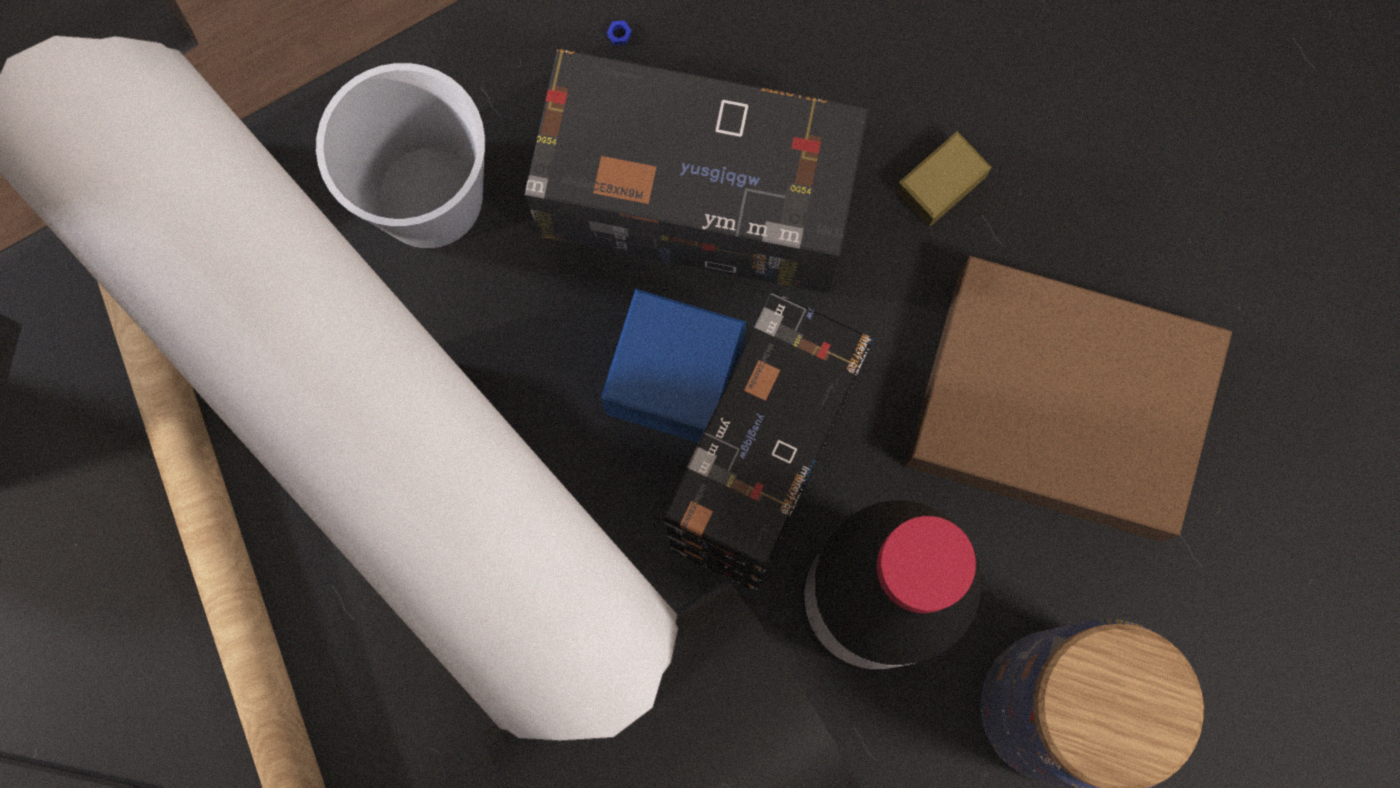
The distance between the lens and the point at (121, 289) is 17 inches.
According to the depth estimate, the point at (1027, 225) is 34 inches from the camera.
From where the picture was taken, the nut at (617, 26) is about 34 inches away.
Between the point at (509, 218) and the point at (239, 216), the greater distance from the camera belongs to the point at (509, 218).
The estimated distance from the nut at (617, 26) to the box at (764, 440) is 11 inches.
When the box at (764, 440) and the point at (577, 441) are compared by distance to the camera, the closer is the box at (764, 440).
